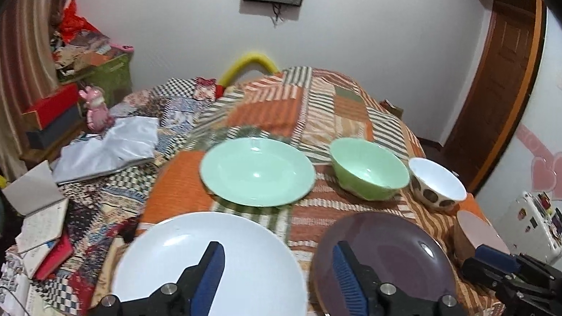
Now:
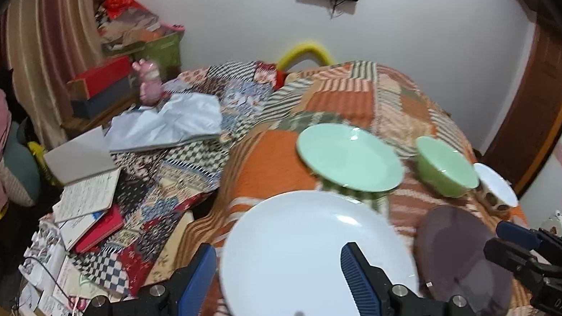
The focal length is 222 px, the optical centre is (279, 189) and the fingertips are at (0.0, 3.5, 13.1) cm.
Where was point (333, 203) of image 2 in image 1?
[222, 222]
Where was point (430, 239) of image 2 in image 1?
[329, 252]
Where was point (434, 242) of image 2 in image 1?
[333, 255]
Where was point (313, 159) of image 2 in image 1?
[213, 179]
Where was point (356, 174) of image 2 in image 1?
[257, 188]
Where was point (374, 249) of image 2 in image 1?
[259, 269]
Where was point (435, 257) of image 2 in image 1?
[334, 272]
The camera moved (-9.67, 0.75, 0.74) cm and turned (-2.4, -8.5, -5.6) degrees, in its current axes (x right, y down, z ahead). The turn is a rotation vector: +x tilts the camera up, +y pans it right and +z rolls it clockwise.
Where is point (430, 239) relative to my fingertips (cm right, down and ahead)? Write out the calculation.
In image 1: (329, 252)
Lens distortion: too large to triangulate
Depth by eye ≈ 21.6 cm
Right of the camera ≈ 18.1 cm
Down from the camera ≈ 5.9 cm
Offset = (right, down, depth) - fingertips = (18.1, 5.9, 21.6) - (0.0, 3.5, 13.1) = (18.1, 2.4, 8.5) cm
Between the fingers? no
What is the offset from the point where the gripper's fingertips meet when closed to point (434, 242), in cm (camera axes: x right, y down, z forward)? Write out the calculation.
In image 1: (333, 255)
Lens distortion: too large to triangulate
Depth by eye ≈ 21.3 cm
Right of the camera ≈ 18.6 cm
Down from the camera ≈ 6.3 cm
Offset = (right, down, depth) - fingertips = (18.6, 6.3, 21.3) - (0.0, 3.5, 13.1) = (18.6, 2.8, 8.2) cm
Between the fingers? no
